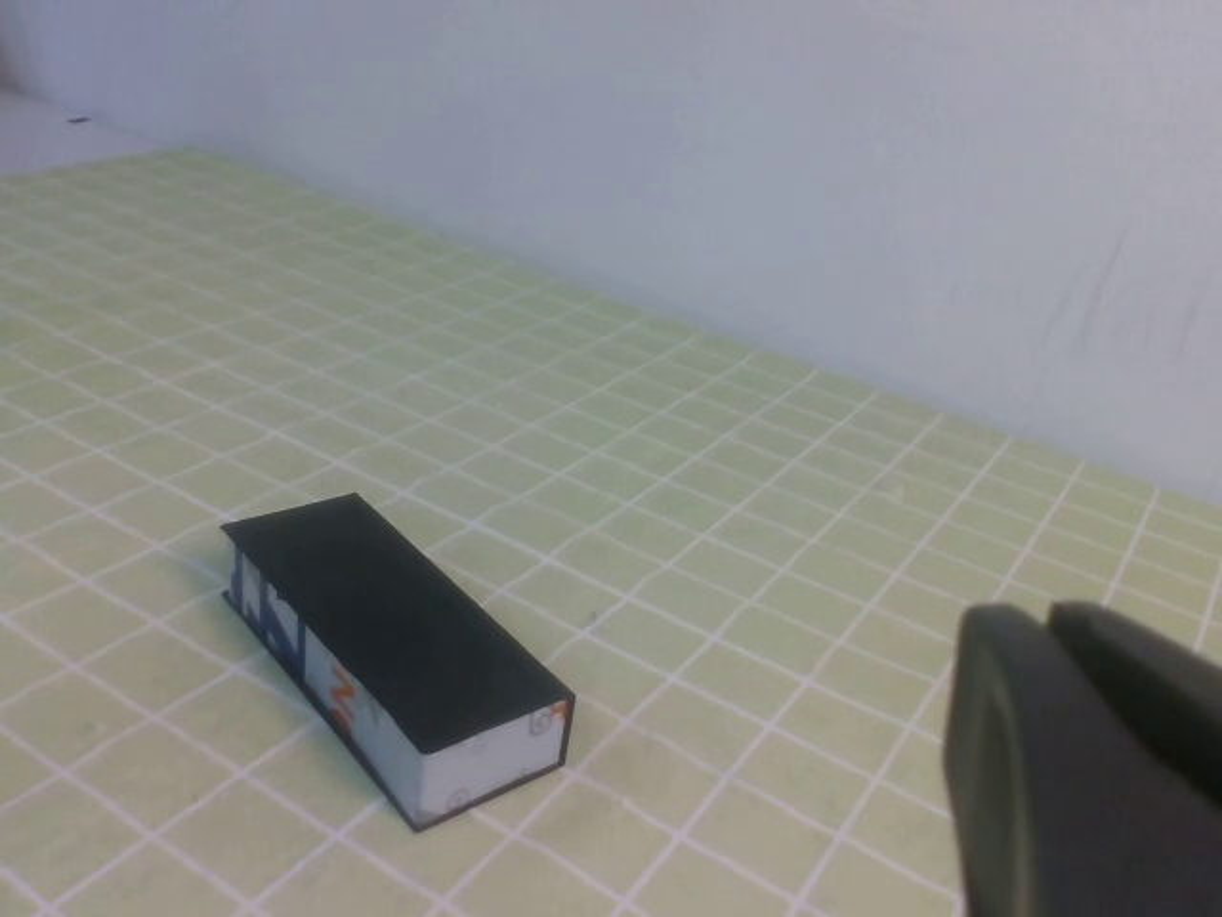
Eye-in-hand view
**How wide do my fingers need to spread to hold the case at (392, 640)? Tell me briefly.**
Around 2.9 in across.

